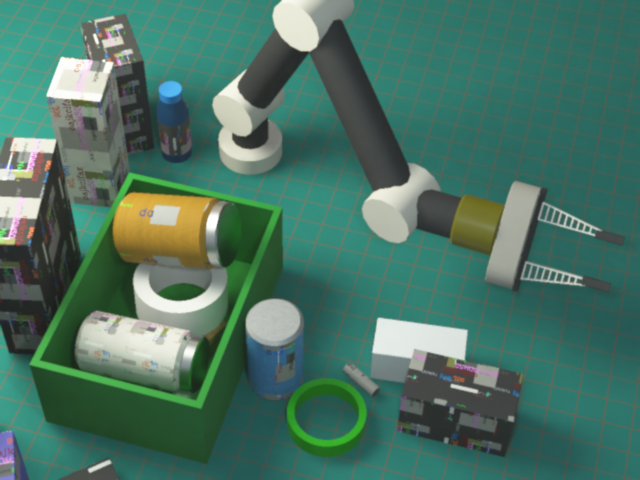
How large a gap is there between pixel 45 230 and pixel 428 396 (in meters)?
0.476

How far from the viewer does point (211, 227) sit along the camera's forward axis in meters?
1.430

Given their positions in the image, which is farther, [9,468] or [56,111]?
[56,111]

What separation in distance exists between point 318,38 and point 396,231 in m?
0.244

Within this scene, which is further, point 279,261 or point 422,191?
point 279,261

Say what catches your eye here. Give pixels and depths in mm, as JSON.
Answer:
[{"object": "jar", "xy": [177, 230], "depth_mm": 1439}]

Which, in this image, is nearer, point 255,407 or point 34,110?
point 255,407

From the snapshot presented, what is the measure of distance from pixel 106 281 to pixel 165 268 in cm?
7.7

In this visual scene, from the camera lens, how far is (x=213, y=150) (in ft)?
5.743

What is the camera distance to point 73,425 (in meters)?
1.454

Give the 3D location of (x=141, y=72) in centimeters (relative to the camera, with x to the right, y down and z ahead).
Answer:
(-23.4, -22.0, 163.6)

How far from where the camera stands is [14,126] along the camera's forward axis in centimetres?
177.4

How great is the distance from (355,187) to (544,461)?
473mm

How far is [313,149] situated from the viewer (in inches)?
69.09

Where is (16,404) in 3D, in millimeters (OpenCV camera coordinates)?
(-361, 195, 1481)

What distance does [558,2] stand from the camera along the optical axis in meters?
1.967

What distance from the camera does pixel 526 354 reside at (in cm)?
153.9

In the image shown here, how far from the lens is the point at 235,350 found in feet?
4.748
